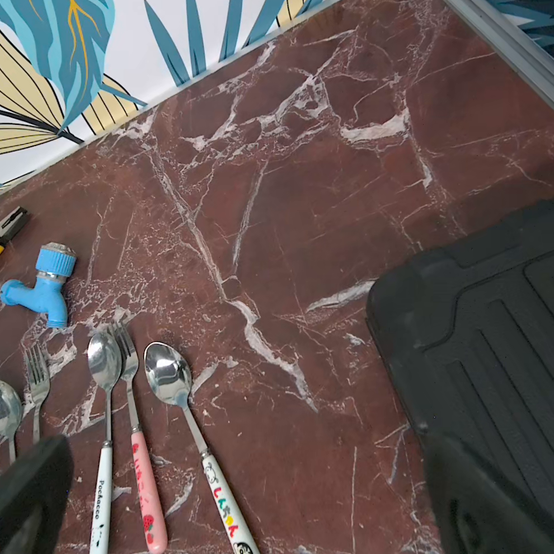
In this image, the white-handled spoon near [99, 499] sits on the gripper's left.
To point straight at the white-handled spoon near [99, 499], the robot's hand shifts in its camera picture down.
